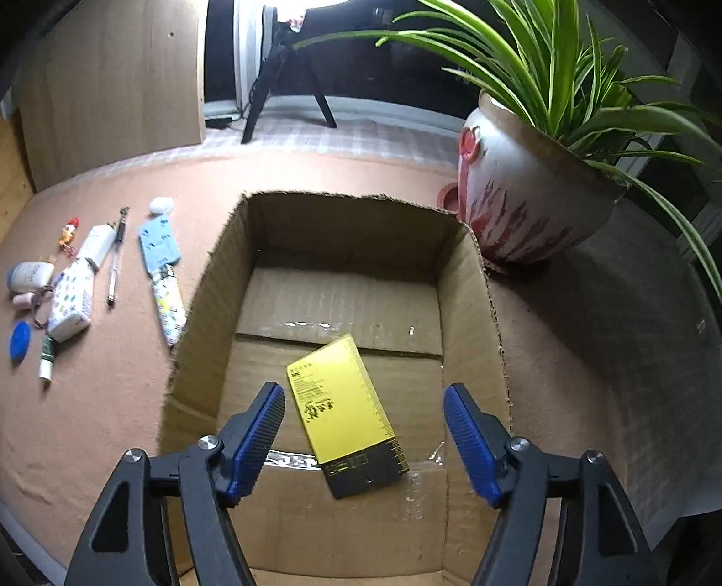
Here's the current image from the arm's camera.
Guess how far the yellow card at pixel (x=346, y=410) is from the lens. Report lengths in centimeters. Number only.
16.5
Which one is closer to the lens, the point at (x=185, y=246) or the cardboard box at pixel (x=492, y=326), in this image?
cardboard box at pixel (x=492, y=326)
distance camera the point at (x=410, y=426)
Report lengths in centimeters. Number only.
17.0
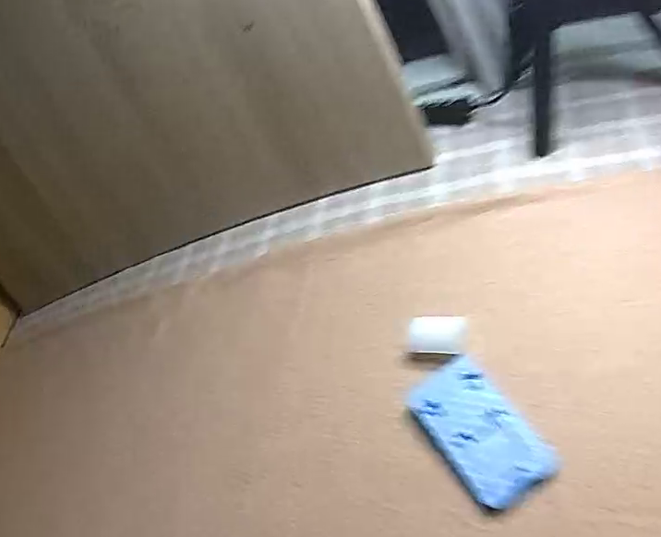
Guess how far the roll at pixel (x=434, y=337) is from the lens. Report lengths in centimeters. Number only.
28.9
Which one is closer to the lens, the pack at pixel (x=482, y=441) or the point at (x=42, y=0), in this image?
pack at pixel (x=482, y=441)
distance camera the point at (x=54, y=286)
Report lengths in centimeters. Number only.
63.1
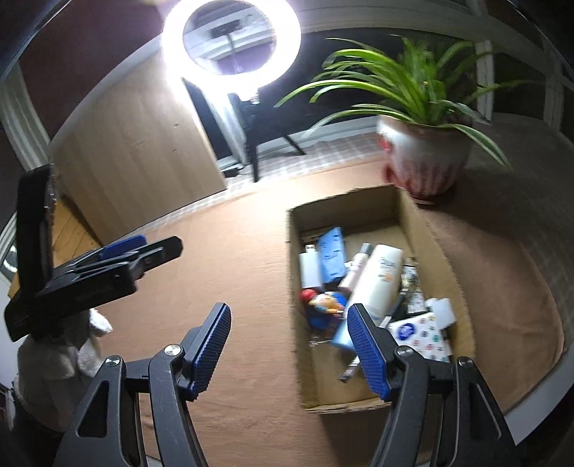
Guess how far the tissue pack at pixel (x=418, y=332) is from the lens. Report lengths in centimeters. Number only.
18.0
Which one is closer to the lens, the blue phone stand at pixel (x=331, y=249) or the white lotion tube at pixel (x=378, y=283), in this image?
white lotion tube
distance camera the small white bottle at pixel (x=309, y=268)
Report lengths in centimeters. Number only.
26.7
